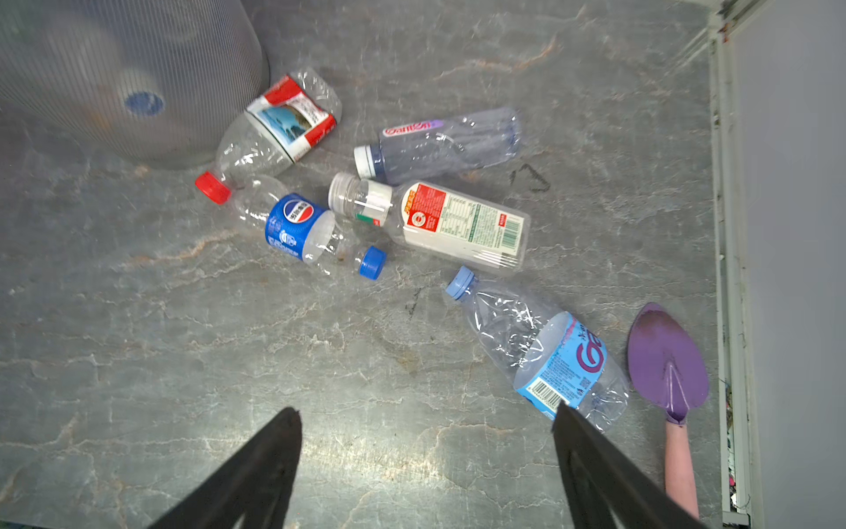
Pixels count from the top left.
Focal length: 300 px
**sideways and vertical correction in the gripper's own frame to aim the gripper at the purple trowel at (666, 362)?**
To center the purple trowel at (666, 362) on the tool axis, the gripper moves 25.1 cm right and 14.6 cm down.

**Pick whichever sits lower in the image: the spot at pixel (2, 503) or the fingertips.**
In the image, the spot at pixel (2, 503) appears lower than the fingertips.

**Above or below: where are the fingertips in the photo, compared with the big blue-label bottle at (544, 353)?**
In the photo, the fingertips are below the big blue-label bottle at (544, 353).

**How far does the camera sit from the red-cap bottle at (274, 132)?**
About 31.0 cm from the camera.

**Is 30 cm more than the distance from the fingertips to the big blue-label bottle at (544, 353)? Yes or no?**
yes

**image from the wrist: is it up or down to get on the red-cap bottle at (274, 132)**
It's up.

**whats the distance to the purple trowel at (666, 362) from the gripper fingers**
Around 33.4 cm to the purple trowel at (666, 362).

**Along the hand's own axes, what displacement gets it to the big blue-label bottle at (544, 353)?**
It's 11.3 cm right, 11.5 cm down and 14.7 cm forward.

